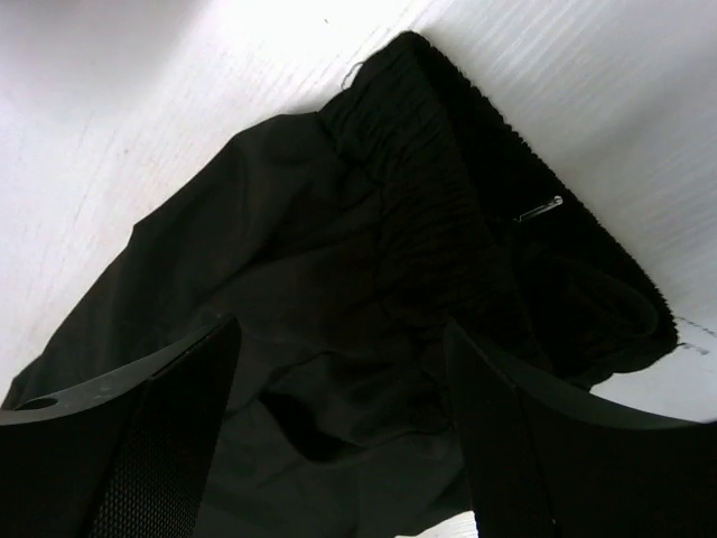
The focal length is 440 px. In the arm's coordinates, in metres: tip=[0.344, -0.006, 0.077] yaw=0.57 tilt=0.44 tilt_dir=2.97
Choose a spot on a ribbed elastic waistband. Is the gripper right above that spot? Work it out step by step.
Ribbed elastic waistband: pixel (447, 213)
Spot straight below the gripper: (378, 260)
Error right in the image ≈ 0.027 m
Error up in the image ≈ 0.027 m
Image right, in the arm's axes = (cos(yaw), sin(yaw)) = (cos(0.57), sin(0.57)) = (0.842, 0.540)
Image up, in the arm's axes = (-sin(yaw), cos(yaw)) = (-0.540, 0.842)
Move = error right * image right + error up * image up = 0.027 * (0.842, 0.540) + 0.027 * (-0.540, 0.842) = (0.008, 0.037) m
Target = tip + move = (0.344, -0.006) + (0.008, 0.037) = (0.352, 0.031) m
Distance to move = sqrt(0.008^2 + 0.037^2) = 0.038 m
Lined up (within 0.02 m)? 0.038 >= 0.02, so no
